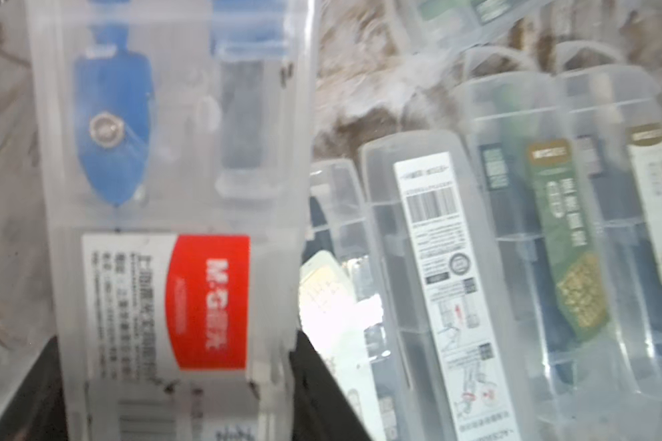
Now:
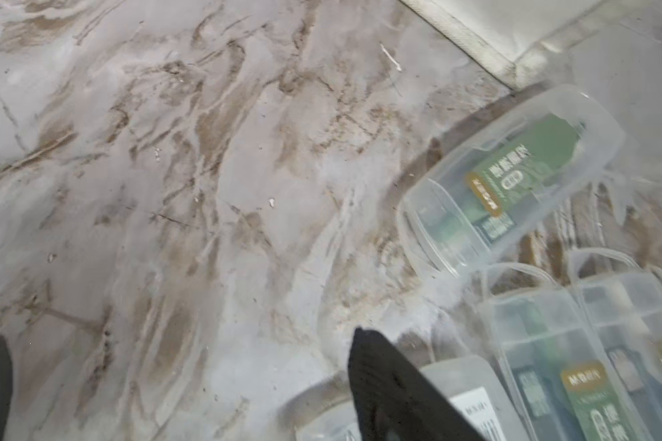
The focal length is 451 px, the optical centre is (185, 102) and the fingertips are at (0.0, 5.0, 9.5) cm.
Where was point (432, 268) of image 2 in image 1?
[415, 48]
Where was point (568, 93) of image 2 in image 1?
out of view
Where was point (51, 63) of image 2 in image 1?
out of view
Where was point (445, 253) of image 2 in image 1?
[432, 34]
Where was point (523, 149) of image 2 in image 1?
out of view
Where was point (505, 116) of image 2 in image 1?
out of view
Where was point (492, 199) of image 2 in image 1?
out of view
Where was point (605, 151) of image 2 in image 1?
out of view
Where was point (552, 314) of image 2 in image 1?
[530, 99]
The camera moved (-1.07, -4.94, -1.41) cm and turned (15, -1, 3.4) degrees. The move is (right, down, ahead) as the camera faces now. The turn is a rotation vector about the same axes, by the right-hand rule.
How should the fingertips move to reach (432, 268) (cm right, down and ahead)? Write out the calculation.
In image 1: (415, 48)
Lens distortion: small, but non-square pixels can throw off triangulation
Depth by eye ≈ 20.7 cm
Right of the camera ≈ 11.4 cm
Down from the camera ≈ 7.1 cm
Offset = (right, down, depth) - fingertips = (11.4, 7.1, 20.7) - (0.0, 5.0, 9.5) = (11.4, 2.1, 11.2) cm
Between the fingers? no
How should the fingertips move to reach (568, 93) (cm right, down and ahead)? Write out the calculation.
In image 1: out of view, so can't triangulate
Depth by eye ≈ 24.7 cm
Right of the camera = (x - centre x) · depth / focal length = (568 - 185) · 24.7 / 451 = 21.0 cm
Down from the camera = (y - centre y) · depth / focal length = (93 - 102) · 24.7 / 451 = -0.5 cm
Offset = (right, down, depth) - fingertips = (21.0, -0.5, 24.7) - (0.0, 5.0, 9.5) = (21.0, -5.5, 15.2) cm
Between the fingers? no
